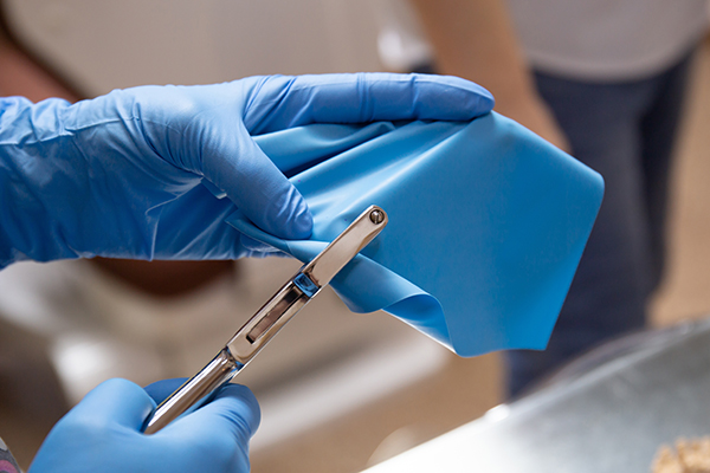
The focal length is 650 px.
If you stretched a string from the spot at 399,216 straight to the folded rubber sheet at 444,222, how long would it be? Measure in inches. 0.7
More than 20 in between the camera and the folded rubber sheet at 444,222? No
Give me the depth of the spot at 471,246. Measure in inches. 8.8
Between the spot at 482,154 and the spot at 304,133, how far is it? Measure in inches. 2.4
Tell me the distance from the viewpoint to the spot at 482,154. Measure in inches. 8.7
Estimate the distance between the camera and the spot at 304,133. Measure in inches. 8.8
Checking: how far is the spot at 399,216 from my camera right now? Measure in inches. 8.3
